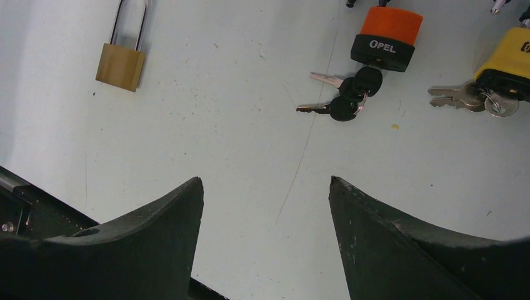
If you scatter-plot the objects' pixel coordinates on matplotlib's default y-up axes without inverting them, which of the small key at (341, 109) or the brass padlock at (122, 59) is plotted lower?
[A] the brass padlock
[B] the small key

A

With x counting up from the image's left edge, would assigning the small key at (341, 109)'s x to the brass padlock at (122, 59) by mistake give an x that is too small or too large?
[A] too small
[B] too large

B

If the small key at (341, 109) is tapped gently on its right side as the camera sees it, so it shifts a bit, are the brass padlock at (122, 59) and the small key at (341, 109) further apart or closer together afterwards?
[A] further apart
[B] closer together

B

